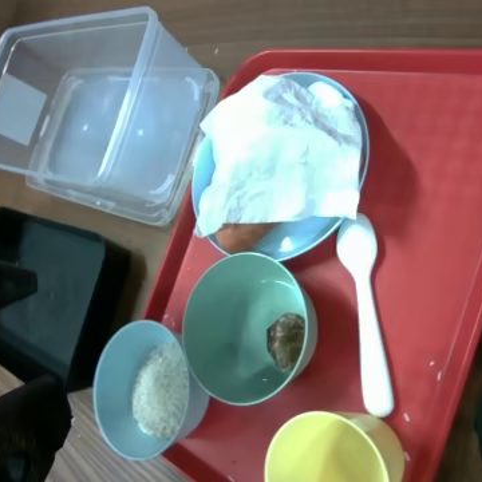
hand lateral shift for the light blue plate at (303, 237):
28 millimetres right
hand lateral shift for the white spoon at (367, 308):
75 millimetres right
the light blue plate at (303, 237) depth value:
381 millimetres
camera depth of the white spoon at (367, 308):
338 millimetres
